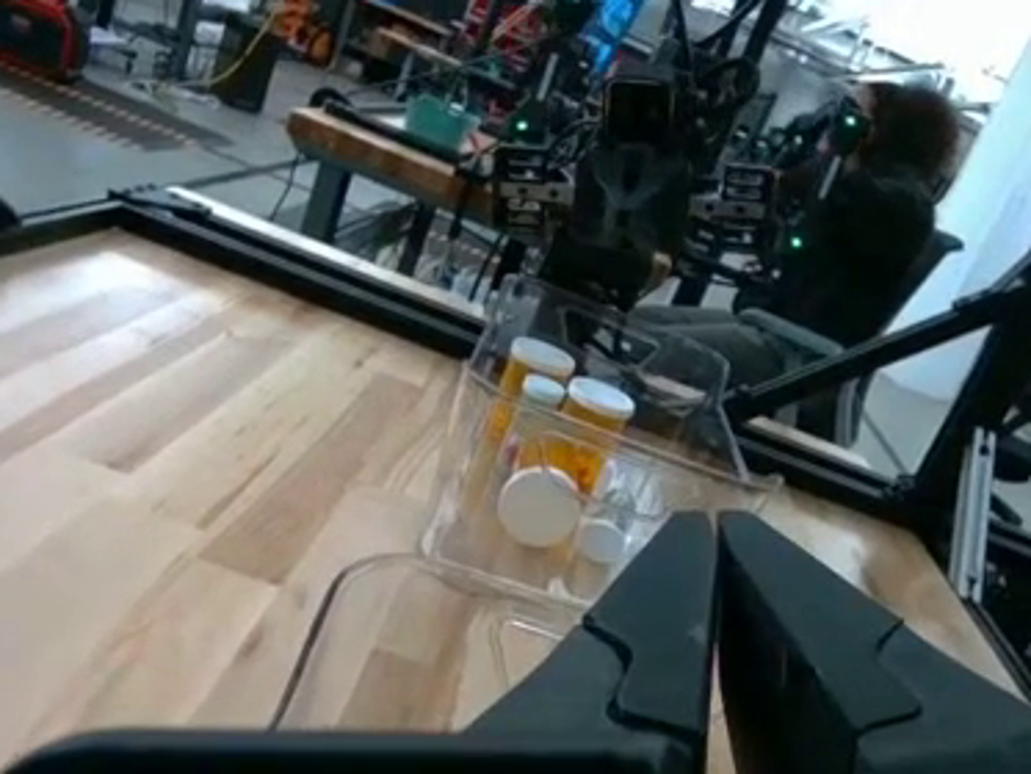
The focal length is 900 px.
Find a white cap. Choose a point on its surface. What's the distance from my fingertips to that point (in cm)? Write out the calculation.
Where the fingertips would meet: pixel (727, 555), depth: about 11.0 cm
White cap: pixel (537, 501), depth: about 50.4 cm
Ahead = object depth - fingertip depth = 50.4 - 11.0 = 39.4 cm
Right of the fingertips: about -7.0 cm
Down from the fingertips: about 3.8 cm
Total distance = sqrt(ahead^2 + right^2 + down^2) = sqrt(39.4^2 + (-7.0)^2 + 3.8^2) = 40.2 cm
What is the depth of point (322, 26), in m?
4.87
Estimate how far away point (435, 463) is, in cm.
56.8
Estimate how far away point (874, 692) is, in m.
0.06
